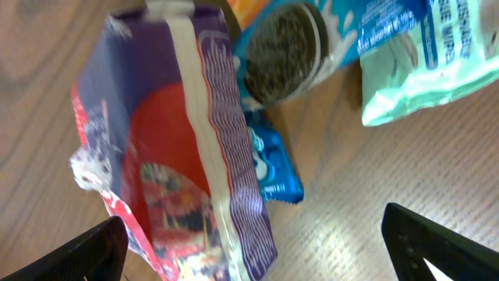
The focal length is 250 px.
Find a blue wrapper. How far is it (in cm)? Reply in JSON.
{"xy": [281, 187], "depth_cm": 17.1}
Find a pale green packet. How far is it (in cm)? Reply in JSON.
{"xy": [435, 63], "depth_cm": 11.7}
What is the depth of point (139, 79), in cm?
9.5
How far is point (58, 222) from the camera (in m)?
0.251
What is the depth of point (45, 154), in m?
0.237
